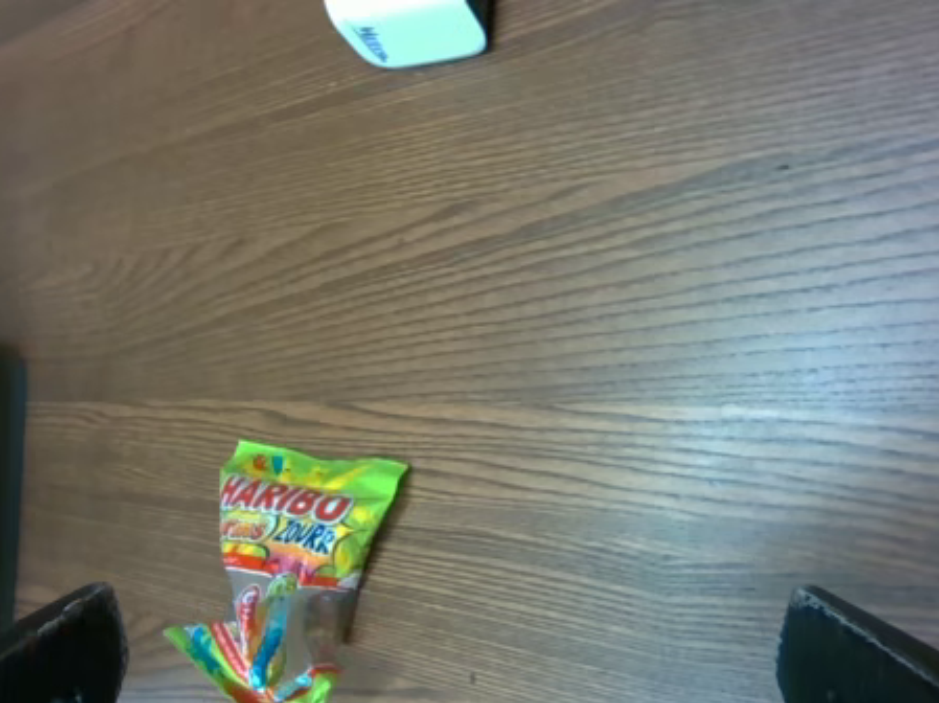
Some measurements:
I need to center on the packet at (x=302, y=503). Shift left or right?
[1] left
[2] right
[1]
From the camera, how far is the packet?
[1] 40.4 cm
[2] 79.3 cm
[1]
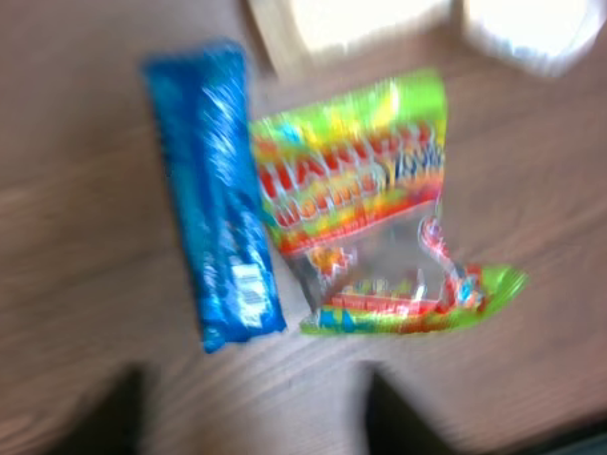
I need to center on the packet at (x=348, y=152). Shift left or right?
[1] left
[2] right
[2]
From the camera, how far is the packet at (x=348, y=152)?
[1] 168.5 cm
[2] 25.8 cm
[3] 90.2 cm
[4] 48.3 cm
[2]
